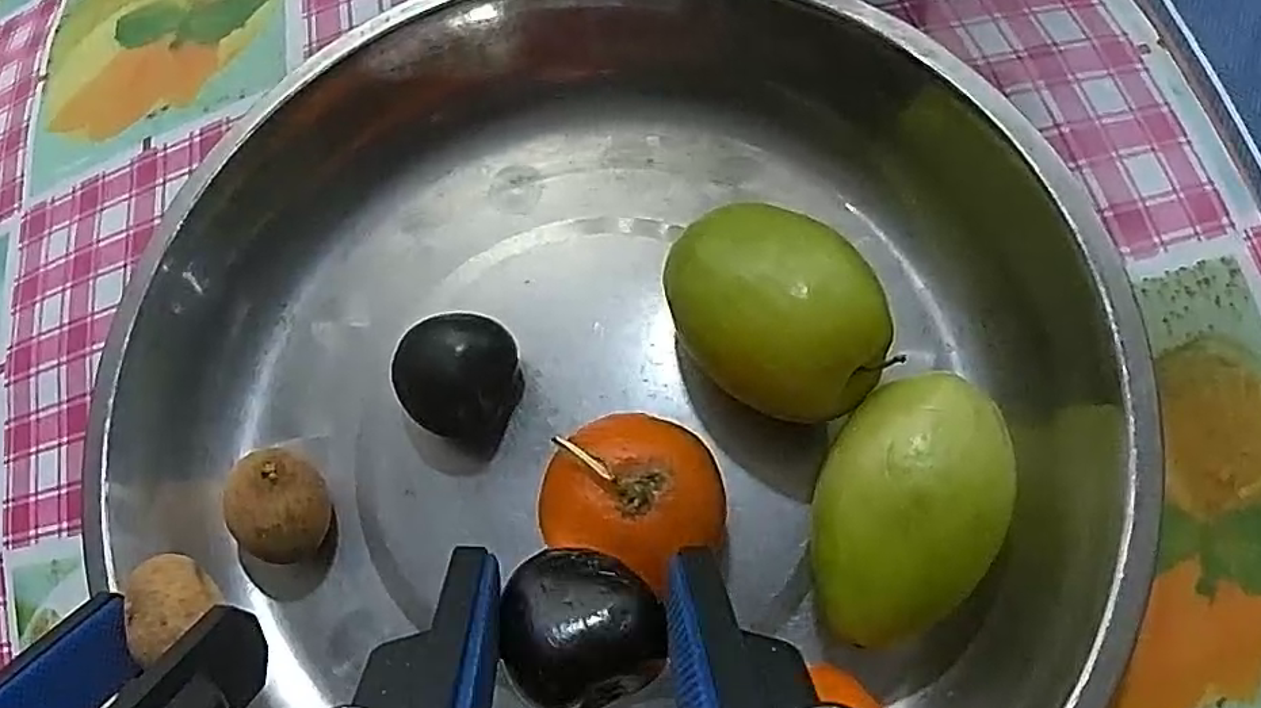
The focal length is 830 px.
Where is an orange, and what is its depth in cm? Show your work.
Pixel: (641, 494)
Opposite edges: (551, 458), (723, 532)
Apparent size = sqrt((723 - 551)^2 + (532 - 458)^2) = 187 px
Real size: about 3.6 cm
Depth = focal length * real size / apparent size = 830 * 3.6 / 187 = 16.0 cm
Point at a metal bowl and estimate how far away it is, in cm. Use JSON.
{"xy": [512, 146], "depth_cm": 21.3}
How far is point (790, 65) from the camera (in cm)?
18.7
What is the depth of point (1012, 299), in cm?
16.4
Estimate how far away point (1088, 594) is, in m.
0.13
